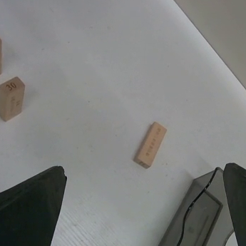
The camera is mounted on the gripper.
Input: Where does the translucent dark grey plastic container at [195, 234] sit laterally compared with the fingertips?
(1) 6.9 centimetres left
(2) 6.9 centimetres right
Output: (2) 6.9 centimetres right
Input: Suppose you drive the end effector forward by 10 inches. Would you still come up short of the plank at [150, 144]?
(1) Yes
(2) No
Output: (2) No
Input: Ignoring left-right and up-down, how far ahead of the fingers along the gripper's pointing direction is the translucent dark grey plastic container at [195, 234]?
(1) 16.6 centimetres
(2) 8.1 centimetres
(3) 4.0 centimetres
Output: (2) 8.1 centimetres
